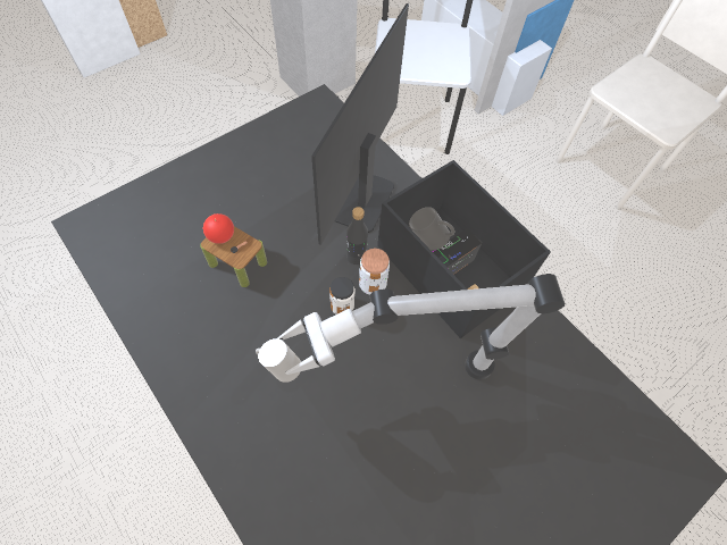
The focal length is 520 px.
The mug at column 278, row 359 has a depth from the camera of 1.13 metres.
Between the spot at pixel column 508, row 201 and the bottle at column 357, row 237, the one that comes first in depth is the bottle at column 357, row 237.
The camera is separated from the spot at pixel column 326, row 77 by 2.73 metres.
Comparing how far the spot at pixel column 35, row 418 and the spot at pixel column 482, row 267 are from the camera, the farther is the spot at pixel column 35, row 418.
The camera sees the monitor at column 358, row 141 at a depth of 1.39 metres.
